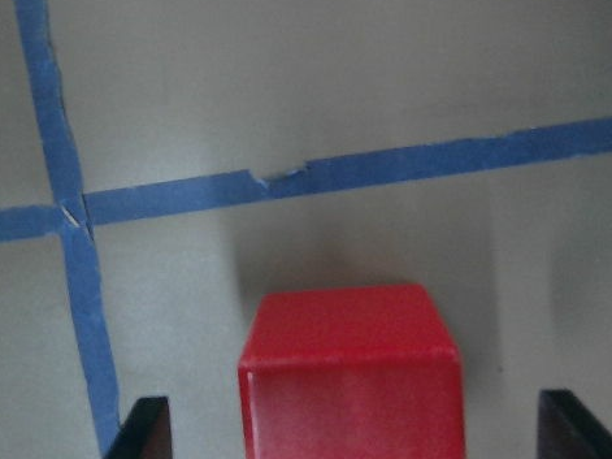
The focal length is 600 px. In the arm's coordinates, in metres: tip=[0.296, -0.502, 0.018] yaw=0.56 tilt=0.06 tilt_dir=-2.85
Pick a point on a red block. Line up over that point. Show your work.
Red block: pixel (350, 371)
Where the gripper would land: (351, 410)
Gap right in the picture ≈ -0.001 m
Gap up in the picture ≈ 0.022 m
Picture right, in the arm's axes = (cos(yaw), sin(yaw)) = (cos(0.56), sin(0.56)) = (0.847, 0.531)
Picture up, in the arm's axes = (-sin(yaw), cos(yaw)) = (-0.531, 0.847)
Move = gap right · picture right + gap up · picture up = -0.001 · (0.847, 0.531) + 0.022 · (-0.531, 0.847) = (-0.013, 0.018) m
New position = tip + move = (0.296, -0.502) + (-0.013, 0.018) = (0.283, -0.484) m
Distance to move = √((-0.013)² + 0.018²) = 0.022 m
Already lined up (within 0.02 m)? 0.022 ≥ 0.02, so no
